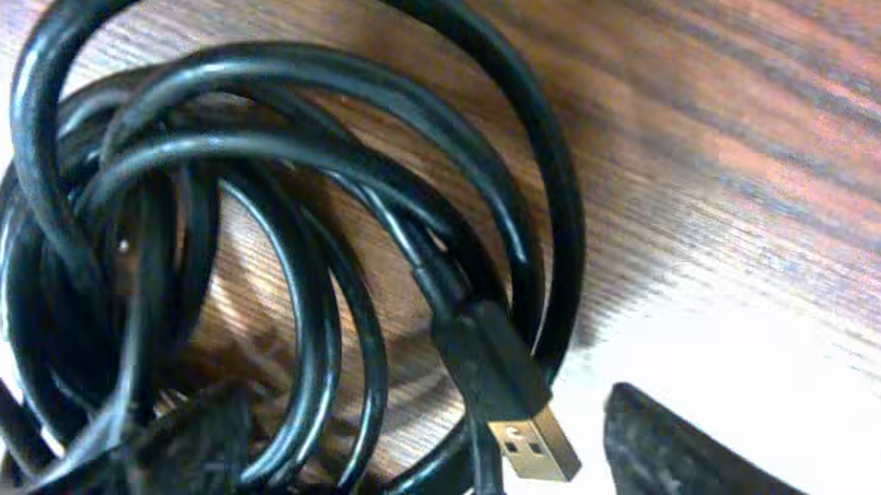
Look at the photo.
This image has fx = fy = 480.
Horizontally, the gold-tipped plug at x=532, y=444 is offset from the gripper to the right.
